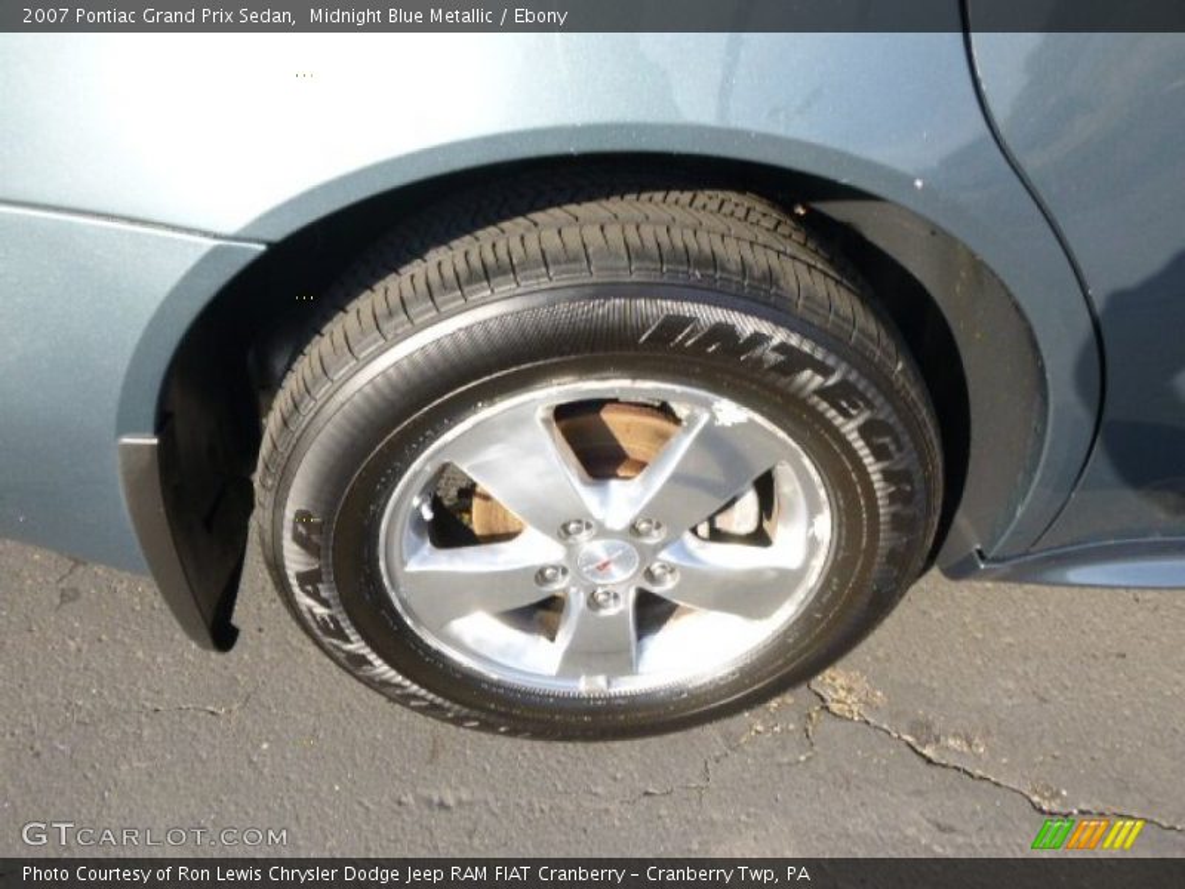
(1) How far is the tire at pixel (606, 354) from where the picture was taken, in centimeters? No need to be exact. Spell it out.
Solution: one hundred fifty-eight centimetres
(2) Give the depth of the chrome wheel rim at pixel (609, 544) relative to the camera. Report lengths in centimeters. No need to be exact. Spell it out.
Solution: one hundred seventy-five centimetres
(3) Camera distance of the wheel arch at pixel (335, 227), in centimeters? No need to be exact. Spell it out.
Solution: one hundred sixty-six centimetres
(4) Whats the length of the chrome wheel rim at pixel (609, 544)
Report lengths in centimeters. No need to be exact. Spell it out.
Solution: forty-five centimetres
